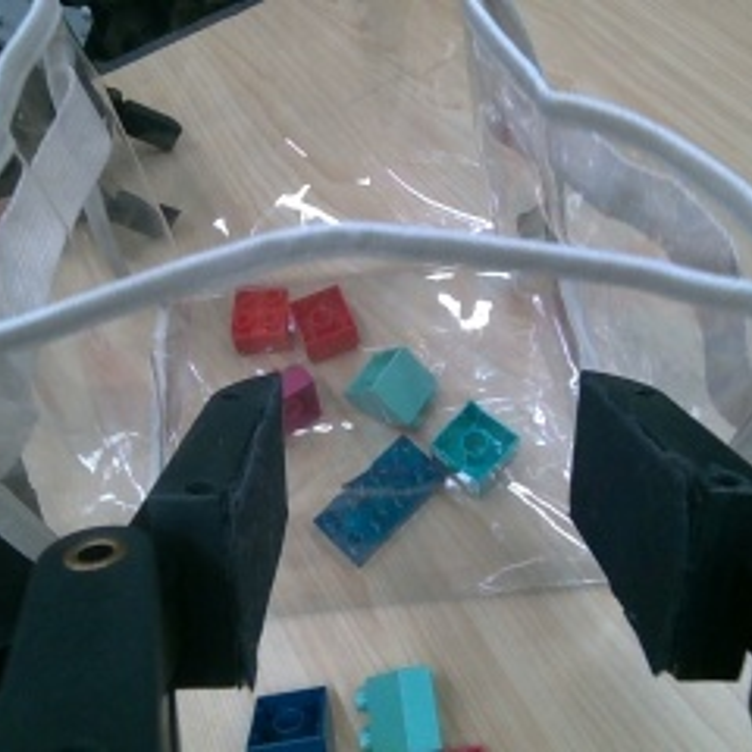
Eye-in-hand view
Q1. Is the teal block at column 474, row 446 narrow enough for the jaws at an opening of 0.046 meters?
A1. Yes

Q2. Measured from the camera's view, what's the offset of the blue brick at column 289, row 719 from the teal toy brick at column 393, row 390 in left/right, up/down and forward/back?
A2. 0.045 meters left, then 0.138 meters down, then 0.063 meters back

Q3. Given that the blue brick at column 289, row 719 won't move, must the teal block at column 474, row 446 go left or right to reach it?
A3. Left

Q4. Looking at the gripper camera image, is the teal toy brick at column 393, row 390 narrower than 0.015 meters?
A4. No

